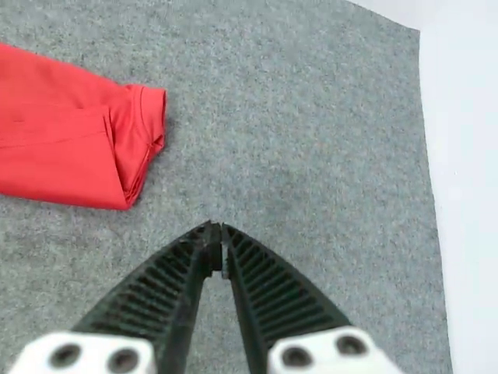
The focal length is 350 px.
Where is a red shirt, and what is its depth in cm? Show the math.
Location: (69, 148)
Opposite edges: (67, 203), (85, 70)
Size in pixels = sqrt((85 - 67)^2 + (203 - 70)^2) = 134 px
Actual size ≈ 12.3 cm
Depth = focal length * actual size / size in pixels = 350 * 12.3 / 134 = 32.1 cm
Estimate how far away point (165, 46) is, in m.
0.389
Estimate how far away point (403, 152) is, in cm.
52.3
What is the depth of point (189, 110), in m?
0.382
